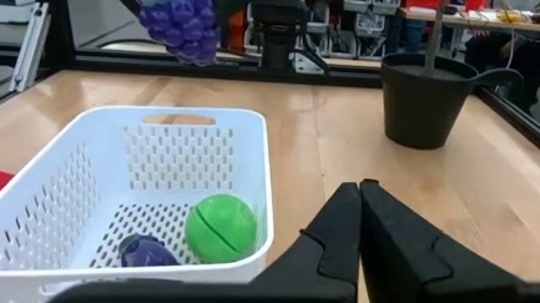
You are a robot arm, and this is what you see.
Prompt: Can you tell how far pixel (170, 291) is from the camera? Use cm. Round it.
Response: 4 cm.

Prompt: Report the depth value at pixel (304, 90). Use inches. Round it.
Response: 26 in.

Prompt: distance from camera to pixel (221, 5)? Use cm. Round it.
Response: 27 cm.

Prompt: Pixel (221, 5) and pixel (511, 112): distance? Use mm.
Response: 505 mm.

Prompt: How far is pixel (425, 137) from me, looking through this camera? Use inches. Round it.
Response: 19 in.

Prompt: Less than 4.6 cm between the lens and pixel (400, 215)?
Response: No.

